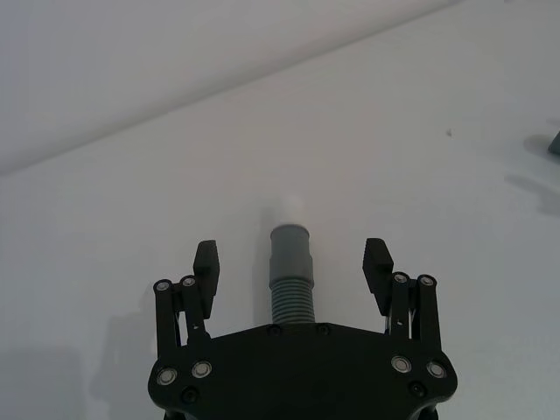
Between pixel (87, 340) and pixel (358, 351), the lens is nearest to pixel (358, 351).
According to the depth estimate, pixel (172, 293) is 14.0 centimetres from the camera.
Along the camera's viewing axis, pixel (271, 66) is 37.1 centimetres out.
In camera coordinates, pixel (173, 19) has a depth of 28.9 centimetres.
